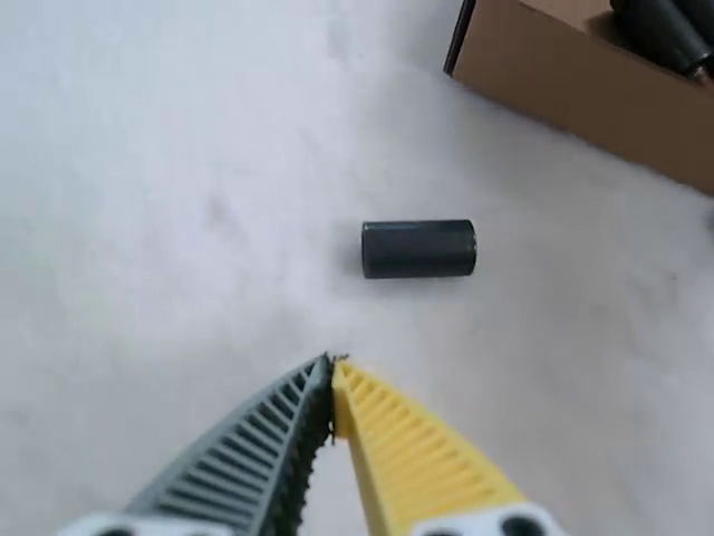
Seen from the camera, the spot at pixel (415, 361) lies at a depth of 15.6 centimeters.
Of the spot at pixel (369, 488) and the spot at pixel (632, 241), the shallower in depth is the spot at pixel (369, 488).
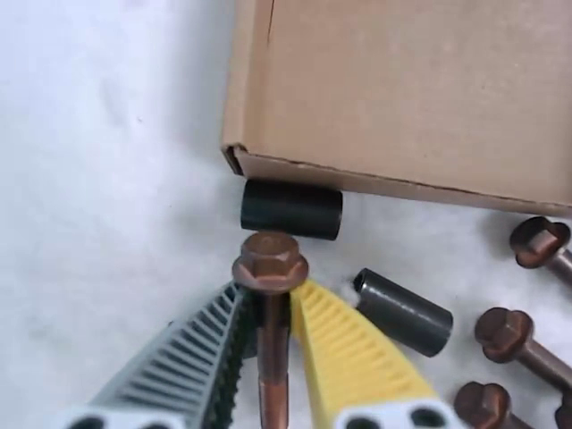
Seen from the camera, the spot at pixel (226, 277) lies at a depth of 15.4 centimeters.
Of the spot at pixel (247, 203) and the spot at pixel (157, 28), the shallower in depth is the spot at pixel (247, 203).
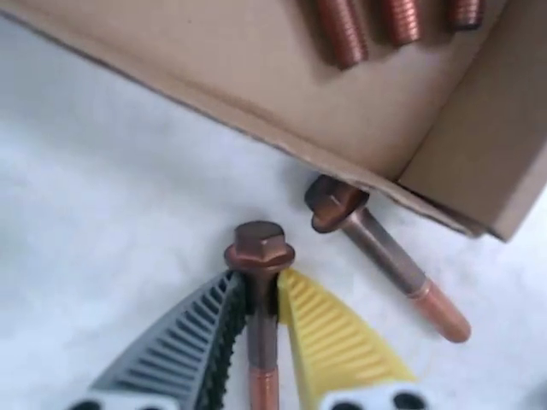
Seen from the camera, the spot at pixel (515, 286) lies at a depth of 13.1 centimeters.
